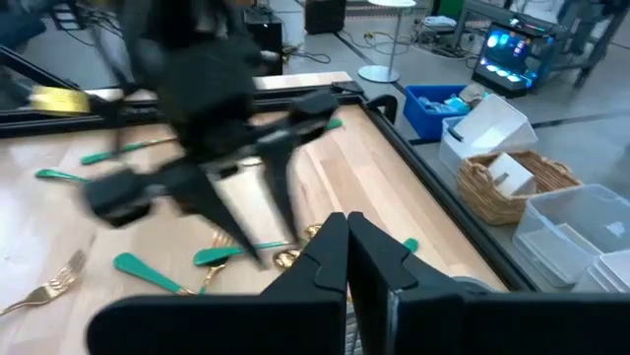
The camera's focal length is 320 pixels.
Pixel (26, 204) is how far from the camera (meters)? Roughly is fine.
0.45
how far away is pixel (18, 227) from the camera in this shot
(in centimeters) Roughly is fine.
42
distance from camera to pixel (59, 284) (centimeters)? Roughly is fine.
36
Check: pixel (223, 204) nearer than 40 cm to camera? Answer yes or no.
Yes
